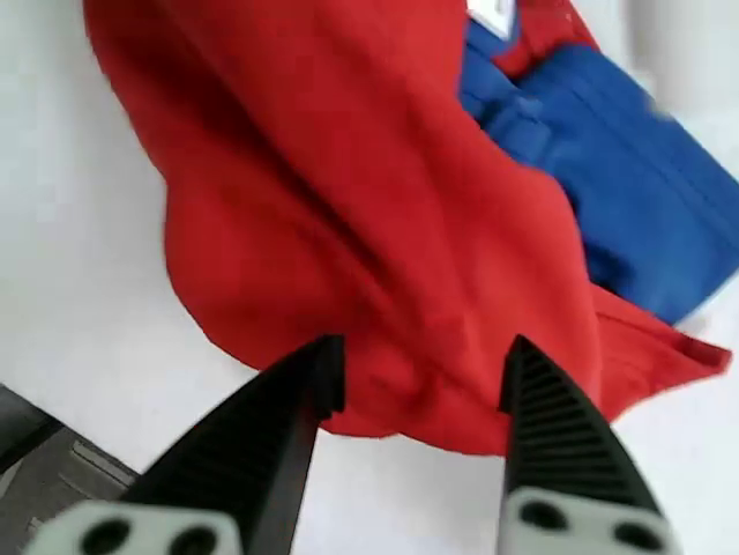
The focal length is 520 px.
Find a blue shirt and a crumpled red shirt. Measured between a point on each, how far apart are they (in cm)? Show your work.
Blue shirt: at (624, 197), depth ~ 19.4 cm
Crumpled red shirt: at (346, 207), depth ~ 18.5 cm
Gap across the image ~ 10.3 cm
Depth gap = 19.4 - 18.5 = 0.9 cm
Straight-line distance = sqrt(gap across the image**2 + depth gap**2) = sqrt(10.3**2 + 0.9**2) = 10.3 cm
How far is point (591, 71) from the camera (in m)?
0.188
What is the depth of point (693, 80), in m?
0.197
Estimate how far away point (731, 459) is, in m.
0.233
